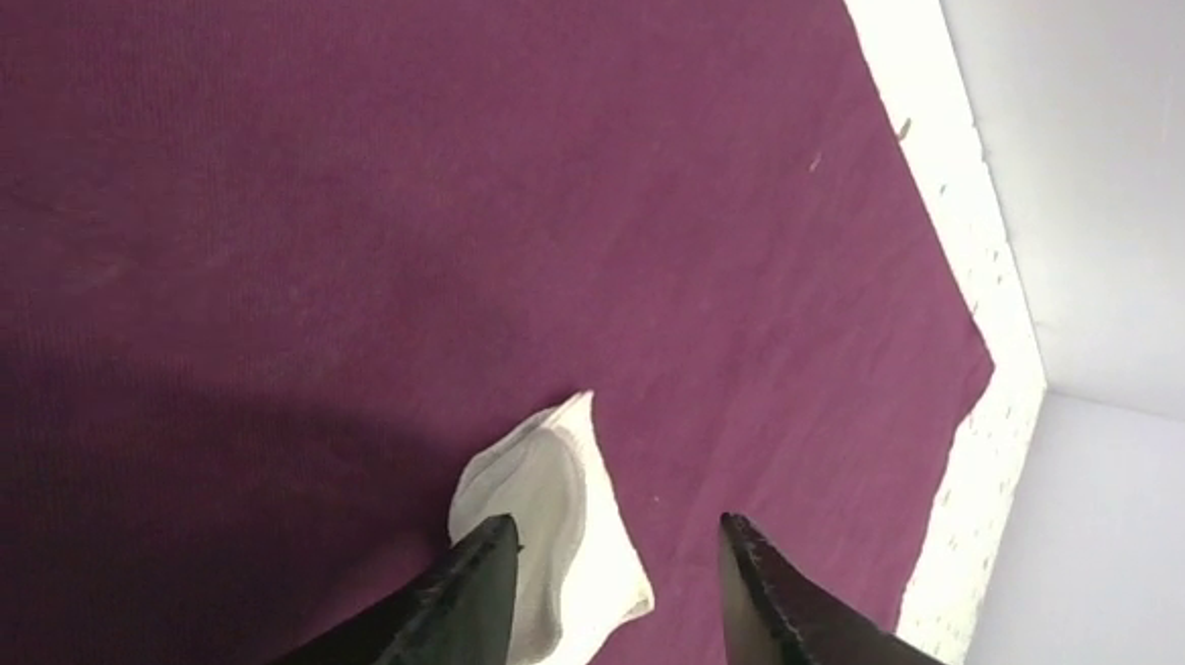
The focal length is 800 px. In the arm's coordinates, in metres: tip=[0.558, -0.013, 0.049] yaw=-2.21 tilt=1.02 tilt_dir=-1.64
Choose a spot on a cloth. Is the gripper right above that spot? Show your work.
Cloth: at (584, 584)
Where the gripper would land: (507, 480)
Gap right in the image ≈ 0.020 m
Gap up in the image ≈ -0.036 m
Image right, in the arm's axes = (cos(yaw), sin(yaw)) = (cos(-2.21), sin(-2.21)) = (-0.597, -0.803)
Image up, in the arm's axes = (-sin(yaw), cos(yaw)) = (0.803, -0.597)
Move = gap right · image right + gap up · image up = 0.020 · (-0.597, -0.803) + (-0.036) · (0.803, -0.597) = (-0.041, 0.005) m
Target = tip + move = (0.558, -0.013) + (-0.041, 0.005) = (0.517, -0.008) m
Length of the move = √((-0.041)² + 0.005²) = 0.041 m
Lined up (within 0.02 m)? 0.041 ≥ 0.02, so no
